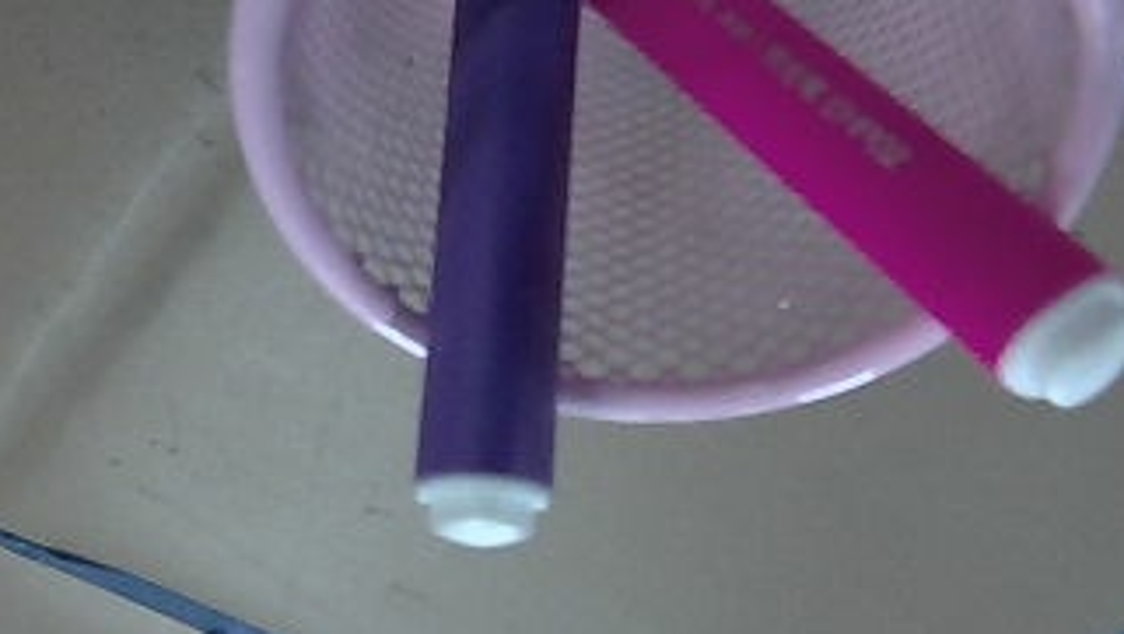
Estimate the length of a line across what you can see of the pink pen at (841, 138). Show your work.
Real size ≈ 1.4 cm
Endpoints: (793, 192), (886, 91)
Size in pixels = √((886 - 793)² + (192 - 91)²) = 137 px
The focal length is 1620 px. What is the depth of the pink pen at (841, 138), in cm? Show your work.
Distance = focal length · real size / size in pixels = 1620 · 1.4 / 137 = 16.6 cm
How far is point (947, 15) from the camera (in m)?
0.202
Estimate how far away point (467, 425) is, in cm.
17.6
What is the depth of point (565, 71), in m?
0.190
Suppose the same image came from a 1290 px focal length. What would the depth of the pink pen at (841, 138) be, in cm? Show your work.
Distance = focal length · real size / size in pixels = 1290 · 1.4 / 137 = 13.2 cm
